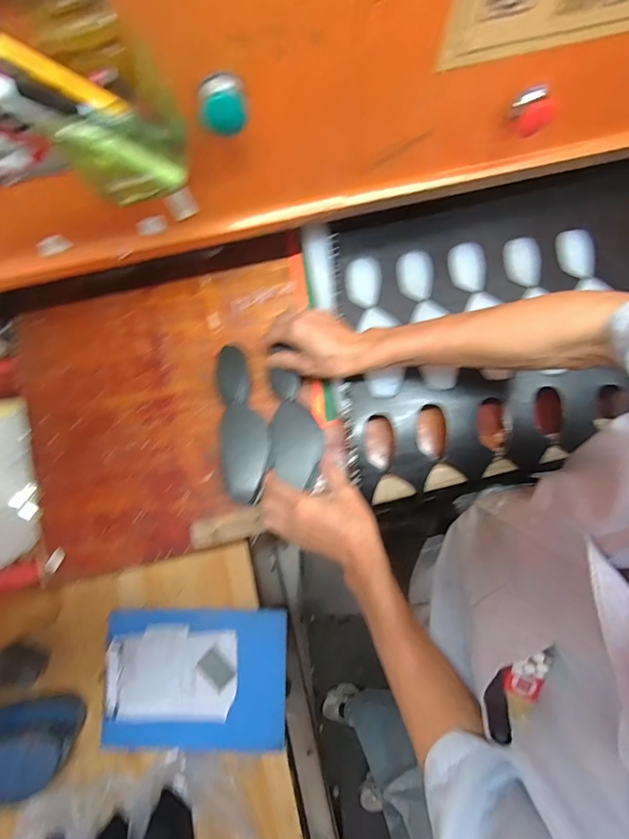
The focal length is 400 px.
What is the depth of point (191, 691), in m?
0.703
